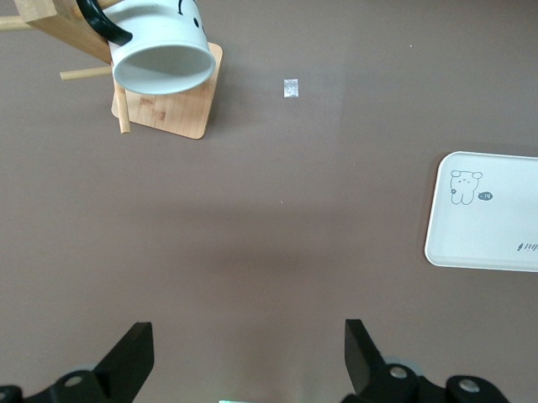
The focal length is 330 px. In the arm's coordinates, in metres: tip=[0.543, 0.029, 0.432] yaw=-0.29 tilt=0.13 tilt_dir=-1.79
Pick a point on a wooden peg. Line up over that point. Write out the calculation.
Wooden peg: pixel (13, 23)
Where the gripper would land: (263, 188)
Offset right in the picture ≈ -0.181 m
Offset up in the picture ≈ 0.184 m
Picture right, in the arm's axes = (cos(yaw), sin(yaw)) = (cos(-0.29), sin(-0.29)) = (0.958, -0.286)
Picture up, in the arm's axes = (-sin(yaw), cos(yaw)) = (0.286, 0.958)
Move = offset right × picture right + offset up × picture up = -0.181 × (0.958, -0.286) + 0.184 × (0.286, 0.958) = (-0.121, 0.228) m
Target = tip + move = (0.543, 0.029) + (-0.121, 0.228) = (0.422, 0.257) m
Distance to move = √((-0.121)² + 0.228²) = 0.258 m
Lined up to begin with (within 0.02 m)? 0.258 ≥ 0.02, so no
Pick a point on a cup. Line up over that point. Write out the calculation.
Cup: pixel (155, 37)
Where the gripper would land: (263, 188)
Offset right in the picture ≈ -0.079 m
Offset up in the picture ≈ 0.177 m
Picture right, in the arm's axes = (cos(yaw), sin(yaw)) = (cos(-0.29), sin(-0.29)) = (0.958, -0.286)
Picture up, in the arm's axes = (-sin(yaw), cos(yaw)) = (0.286, 0.958)
Move = offset right × picture right + offset up × picture up = -0.079 × (0.958, -0.286) + 0.177 × (0.286, 0.958) = (-0.025, 0.192) m
Target = tip + move = (0.543, 0.029) + (-0.025, 0.192) = (0.518, 0.221) m
Distance to move = √((-0.025)² + 0.192²) = 0.194 m
Lined up to begin with (within 0.02 m)? 0.194 ≥ 0.02, so no
